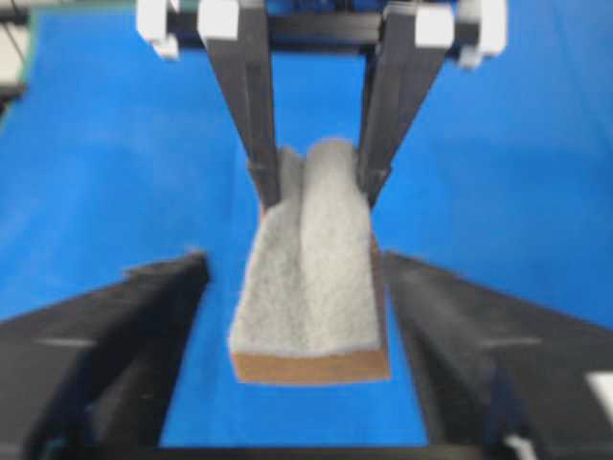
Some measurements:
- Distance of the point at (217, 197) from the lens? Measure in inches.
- 19.1 inches.
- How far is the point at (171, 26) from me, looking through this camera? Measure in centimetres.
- 26.0 centimetres.
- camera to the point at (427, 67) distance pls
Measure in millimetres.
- 242 millimetres.
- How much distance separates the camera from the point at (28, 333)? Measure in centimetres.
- 8.7 centimetres.
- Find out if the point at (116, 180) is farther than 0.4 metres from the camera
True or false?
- True.
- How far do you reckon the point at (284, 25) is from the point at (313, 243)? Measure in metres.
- 0.091 metres.
